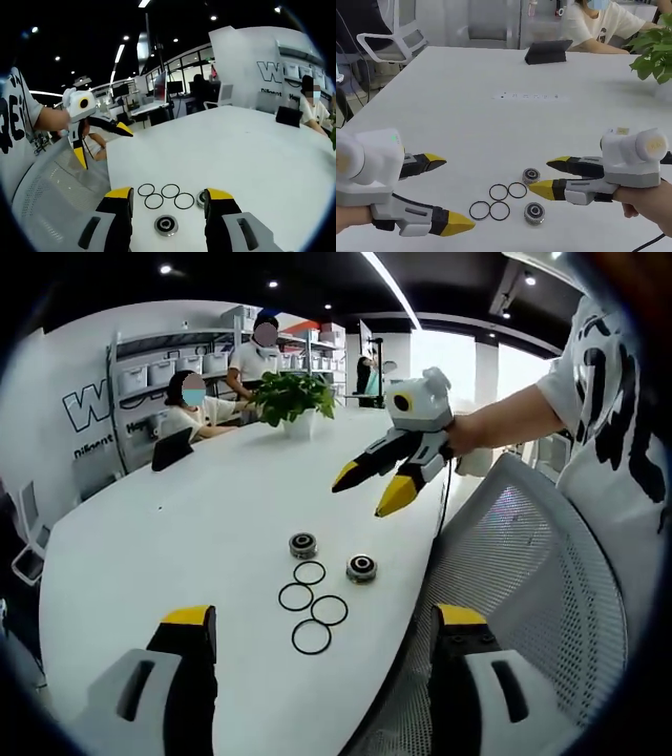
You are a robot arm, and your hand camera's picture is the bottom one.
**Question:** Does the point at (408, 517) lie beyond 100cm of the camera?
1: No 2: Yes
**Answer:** 1

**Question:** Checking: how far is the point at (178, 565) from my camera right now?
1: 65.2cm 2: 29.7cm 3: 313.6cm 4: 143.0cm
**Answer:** 2

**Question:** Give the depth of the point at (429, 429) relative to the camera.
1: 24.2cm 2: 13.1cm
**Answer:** 1

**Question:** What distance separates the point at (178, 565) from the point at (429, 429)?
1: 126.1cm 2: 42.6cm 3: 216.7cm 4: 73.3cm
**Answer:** 2

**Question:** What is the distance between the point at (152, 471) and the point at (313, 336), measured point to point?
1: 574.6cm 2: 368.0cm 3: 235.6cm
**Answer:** 2

